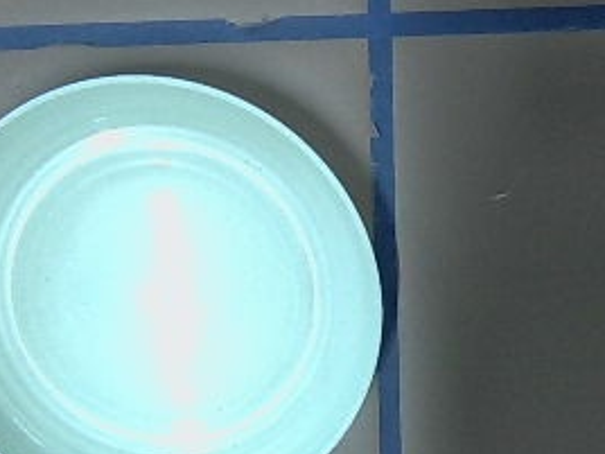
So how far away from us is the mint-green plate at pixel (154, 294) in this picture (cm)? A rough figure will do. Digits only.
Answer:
47
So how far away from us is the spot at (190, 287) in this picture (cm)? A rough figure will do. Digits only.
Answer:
47
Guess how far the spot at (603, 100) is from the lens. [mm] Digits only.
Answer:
442
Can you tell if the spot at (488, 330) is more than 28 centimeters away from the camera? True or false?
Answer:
true
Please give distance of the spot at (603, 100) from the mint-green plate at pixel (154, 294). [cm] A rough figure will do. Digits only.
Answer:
21
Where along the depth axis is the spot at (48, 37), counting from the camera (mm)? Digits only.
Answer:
459
